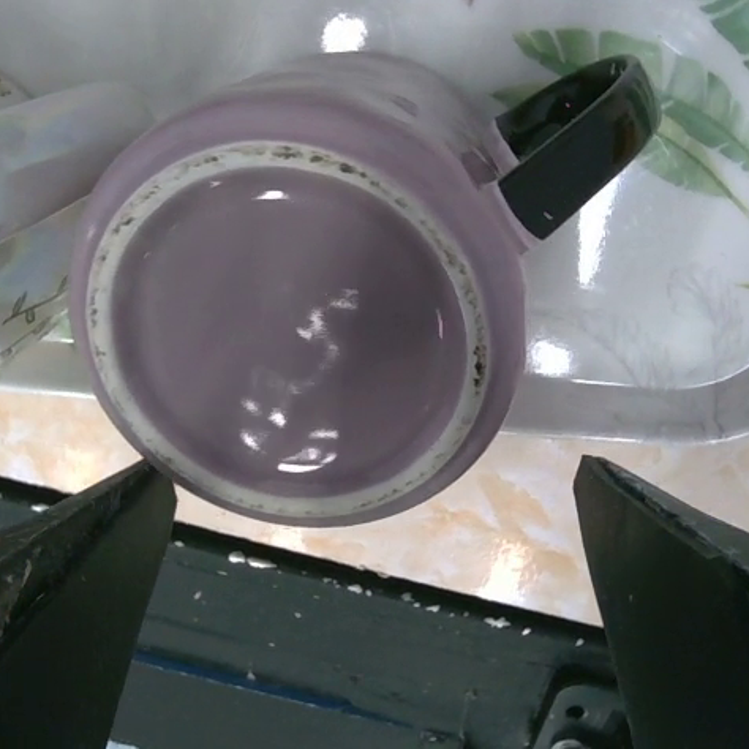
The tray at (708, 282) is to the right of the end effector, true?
Yes

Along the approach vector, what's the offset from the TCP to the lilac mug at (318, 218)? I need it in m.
Still 0.005 m.

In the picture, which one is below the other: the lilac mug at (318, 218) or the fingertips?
The fingertips appear below the lilac mug at (318, 218) in the picture.

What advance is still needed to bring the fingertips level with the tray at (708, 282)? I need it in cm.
6.3 cm or so.

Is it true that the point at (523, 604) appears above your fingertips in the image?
No.

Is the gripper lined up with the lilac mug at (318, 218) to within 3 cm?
No

